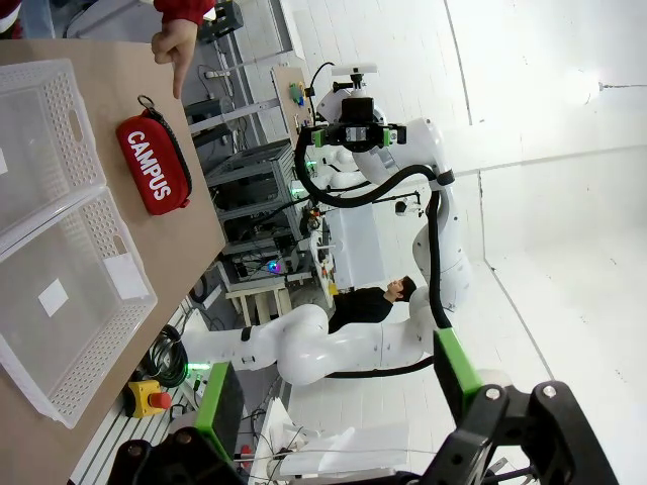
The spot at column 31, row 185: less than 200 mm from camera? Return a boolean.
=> false
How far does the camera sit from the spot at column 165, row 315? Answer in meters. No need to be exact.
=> ~0.69 m
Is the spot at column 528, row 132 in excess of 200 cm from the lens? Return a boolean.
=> true
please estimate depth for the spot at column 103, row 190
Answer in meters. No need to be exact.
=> ~0.48 m
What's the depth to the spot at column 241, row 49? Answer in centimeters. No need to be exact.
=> ~364 cm
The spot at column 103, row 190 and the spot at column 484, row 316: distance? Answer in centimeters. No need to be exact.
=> ~347 cm
